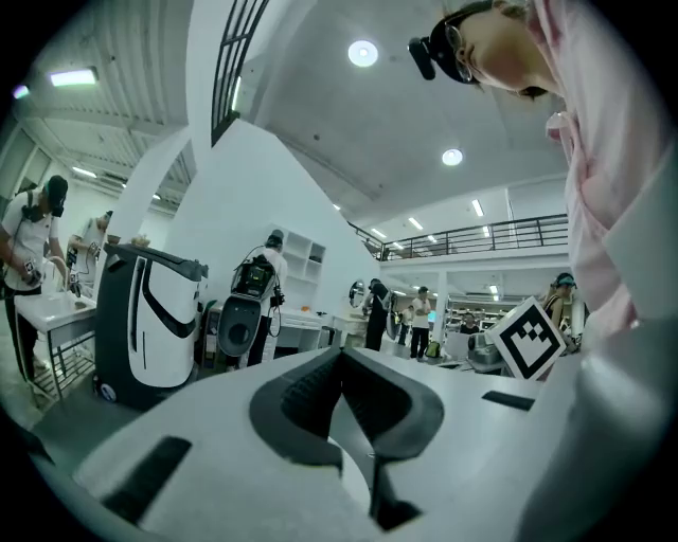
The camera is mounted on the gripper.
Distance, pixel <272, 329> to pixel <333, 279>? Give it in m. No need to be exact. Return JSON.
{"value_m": 1.4}
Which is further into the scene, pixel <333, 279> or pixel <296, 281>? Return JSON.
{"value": "pixel <333, 279>"}
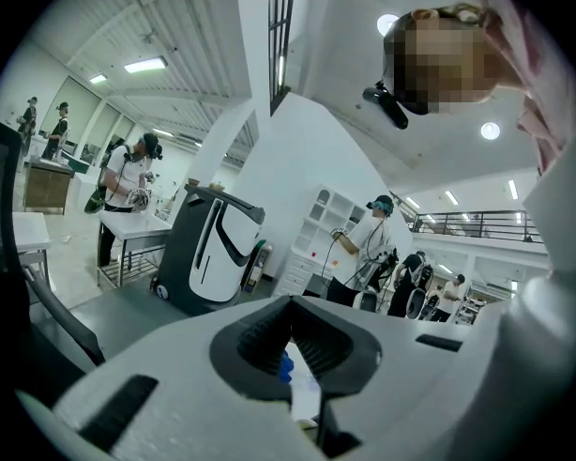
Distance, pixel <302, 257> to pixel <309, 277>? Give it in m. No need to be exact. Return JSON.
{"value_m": 0.3}
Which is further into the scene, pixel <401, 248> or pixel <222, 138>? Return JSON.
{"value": "pixel <401, 248>"}
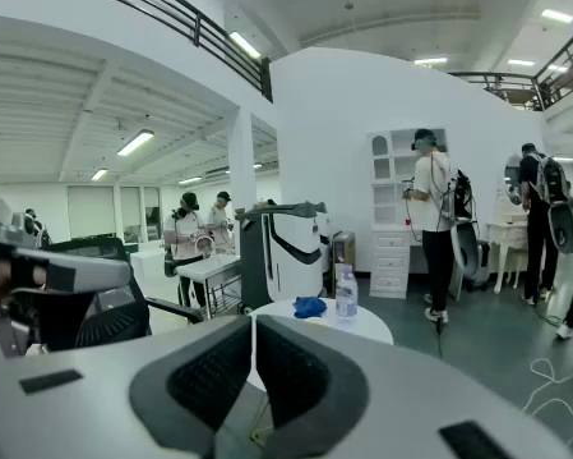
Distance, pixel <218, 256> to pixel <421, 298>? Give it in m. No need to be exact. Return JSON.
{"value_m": 2.3}
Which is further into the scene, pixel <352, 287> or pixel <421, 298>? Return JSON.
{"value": "pixel <421, 298>"}
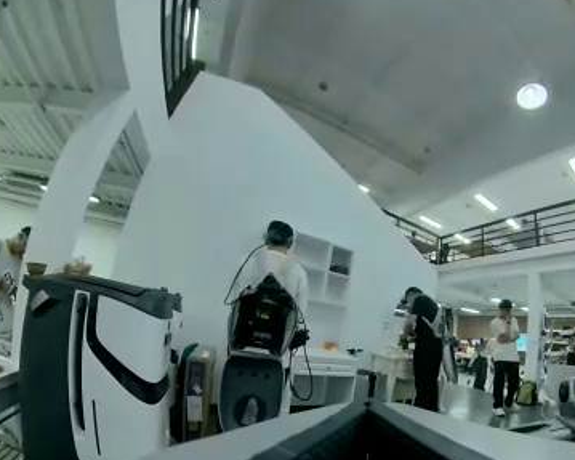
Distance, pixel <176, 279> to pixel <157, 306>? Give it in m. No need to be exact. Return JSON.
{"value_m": 1.2}
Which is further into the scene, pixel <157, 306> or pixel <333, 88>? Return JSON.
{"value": "pixel <333, 88>"}
